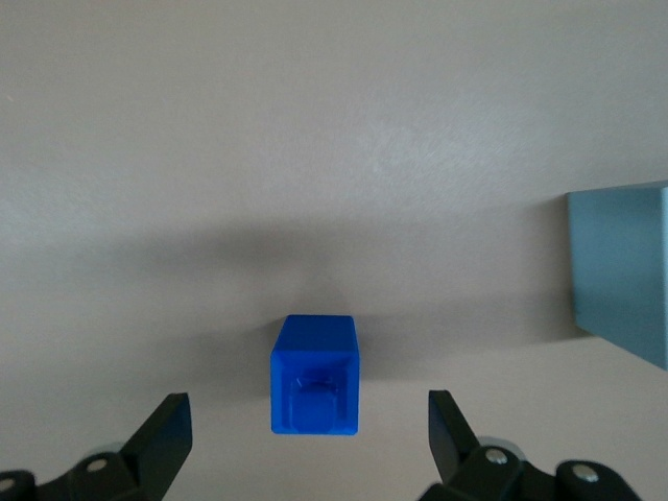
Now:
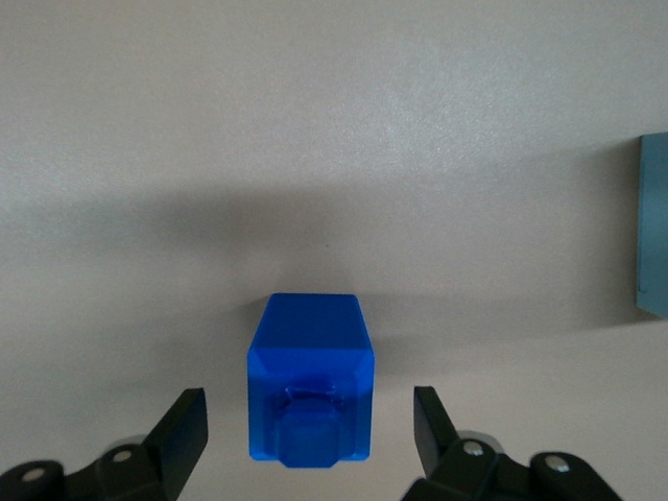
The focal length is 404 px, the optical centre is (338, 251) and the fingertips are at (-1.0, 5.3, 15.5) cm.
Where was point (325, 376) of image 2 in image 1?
[325, 370]
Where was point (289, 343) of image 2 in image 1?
[300, 347]
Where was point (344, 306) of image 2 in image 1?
[343, 324]
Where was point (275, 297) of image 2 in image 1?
[290, 318]
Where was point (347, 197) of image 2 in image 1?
[344, 241]
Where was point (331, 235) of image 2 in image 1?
[332, 270]
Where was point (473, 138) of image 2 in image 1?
[439, 196]
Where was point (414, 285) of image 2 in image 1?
[397, 308]
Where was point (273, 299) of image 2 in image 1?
[289, 318]
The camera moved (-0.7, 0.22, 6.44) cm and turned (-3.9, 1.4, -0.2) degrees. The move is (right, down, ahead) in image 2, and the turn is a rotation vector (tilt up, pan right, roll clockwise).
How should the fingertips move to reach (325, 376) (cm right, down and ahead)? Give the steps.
In image 1: (325, 370)
Lens distortion: small
Without the rotation = (325, 370) rotated by (3.9, -1.4, 0.2) degrees = (315, 341)
Disparity in y = 341 - 376 = -35 px
Pixels from centre = 341 - 251 = 90 px
Depth = (focal length · move down - pixels from centre · move ahead) / disparity = (404 · 0.22 - 90 · 6.44) / (-35) = (88.88 - 579.6) / (-35) = -490.72 / (-35) = 14.0 cm
Right of the camera = (x - centre x) · depth / focal length = (325 - 338) · 14.0 / 404 = -0.5 cm
Down from the camera = (y - centre y) · depth / focal length = (376 - 251) · 14.0 / 404 = 4.3 cm
Offset = (right, down, depth) - fingertips = (-0.5, 4.3, 14.0) - (-1.0, 5.3, 15.5) = (0.5, -1.0, -1.5) cm
Between the fingers? maybe
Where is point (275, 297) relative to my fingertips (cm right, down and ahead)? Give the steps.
In image 1: (290, 318)
Lens distortion: small
Without the rotation = (290, 318) rotated by (3.9, -1.4, 0.2) degrees = (280, 290)
Disparity in y = 290 - 297 = -7 px, too small to triangulate
Depth by eye ≈ 20.3 cm
Right of the camera = (x - centre x) · depth / focal length = (275 - 338) · 20.3 / 404 = -3.2 cm
Down from the camera = (y - centre y) · depth / focal length = (297 - 251) · 20.3 / 404 = 2.3 cm
Offset = (right, down, depth) - fingertips = (-3.2, 2.3, 20.3) - (-1.0, 5.3, 15.5) = (-2.2, -3.0, 4.8) cm
Between the fingers? no
